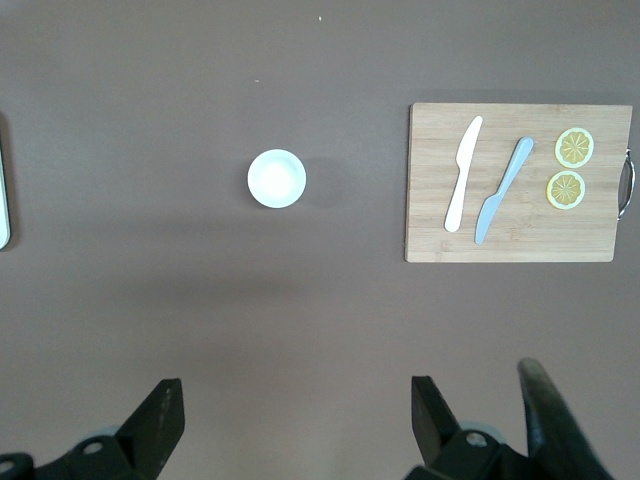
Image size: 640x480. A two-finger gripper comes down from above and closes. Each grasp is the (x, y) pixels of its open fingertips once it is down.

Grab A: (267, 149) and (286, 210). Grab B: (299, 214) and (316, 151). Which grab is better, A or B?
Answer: A

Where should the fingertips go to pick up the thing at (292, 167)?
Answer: [[275, 211], [283, 146]]

